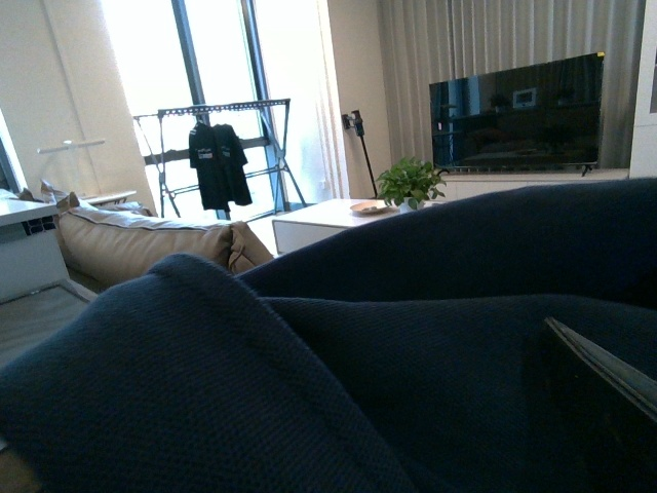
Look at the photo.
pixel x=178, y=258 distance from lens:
0.080 m
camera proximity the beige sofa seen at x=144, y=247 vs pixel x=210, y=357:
pixel x=210, y=357
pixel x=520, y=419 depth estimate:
0.089 m
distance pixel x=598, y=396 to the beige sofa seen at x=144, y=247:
0.843 m
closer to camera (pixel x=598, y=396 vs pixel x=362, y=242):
pixel x=598, y=396
